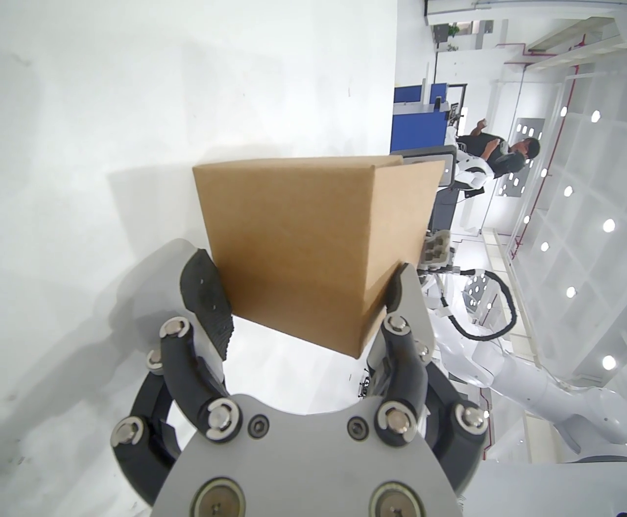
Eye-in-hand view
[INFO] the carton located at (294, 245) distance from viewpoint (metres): 0.1
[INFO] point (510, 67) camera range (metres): 4.6
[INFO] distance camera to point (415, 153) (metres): 0.2
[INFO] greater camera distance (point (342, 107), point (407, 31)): point (407, 31)
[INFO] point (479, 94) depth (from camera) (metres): 5.0
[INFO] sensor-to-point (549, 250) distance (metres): 5.0
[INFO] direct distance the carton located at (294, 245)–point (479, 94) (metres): 7.3
